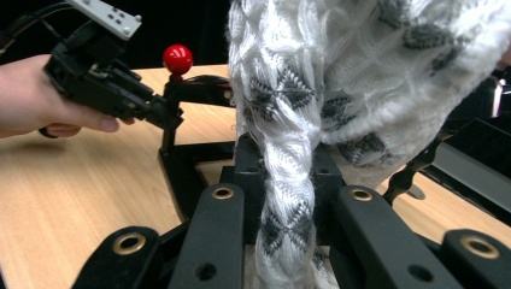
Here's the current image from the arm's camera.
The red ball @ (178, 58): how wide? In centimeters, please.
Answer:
Around 3.1 cm, I'd say.
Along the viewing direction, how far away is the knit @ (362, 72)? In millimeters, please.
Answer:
It's roughly 85 mm from the lens.
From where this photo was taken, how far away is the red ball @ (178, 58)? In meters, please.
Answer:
About 0.286 m from the camera.
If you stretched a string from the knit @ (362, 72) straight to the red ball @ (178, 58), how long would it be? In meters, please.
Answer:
My estimate is 0.244 m.
